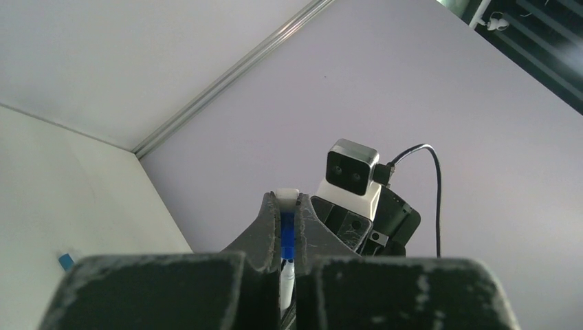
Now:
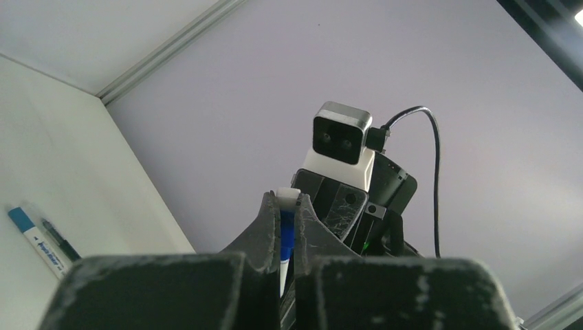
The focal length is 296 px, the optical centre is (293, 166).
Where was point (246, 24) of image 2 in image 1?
[260, 79]
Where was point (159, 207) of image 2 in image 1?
[184, 250]
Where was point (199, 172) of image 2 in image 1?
[221, 215]
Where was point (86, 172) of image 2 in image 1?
[121, 220]
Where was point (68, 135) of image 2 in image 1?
[107, 188]
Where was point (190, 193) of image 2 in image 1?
[213, 236]
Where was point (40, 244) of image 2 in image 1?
hidden
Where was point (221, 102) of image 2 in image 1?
[239, 150]
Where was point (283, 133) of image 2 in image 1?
[297, 174]
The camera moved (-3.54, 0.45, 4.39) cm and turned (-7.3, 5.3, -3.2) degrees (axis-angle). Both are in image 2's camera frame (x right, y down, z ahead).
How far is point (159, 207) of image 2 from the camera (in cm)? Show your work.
In image 1: (184, 250)
Lens distortion: small
With the camera's turn undone = (184, 250) rotated by (7.3, -5.3, 3.2) degrees = (152, 206)
Parallax in x = 152 − 159 = -7 px, too small to triangulate
Depth by eye ≈ 64.9 cm
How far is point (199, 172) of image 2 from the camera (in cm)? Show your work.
In image 1: (221, 215)
Lens distortion: small
With the camera's turn undone = (221, 215) rotated by (7.3, -5.3, 3.2) degrees = (191, 173)
Parallax in x = 191 − 199 = -8 px, too small to triangulate
Depth by eye ≈ 74.8 cm
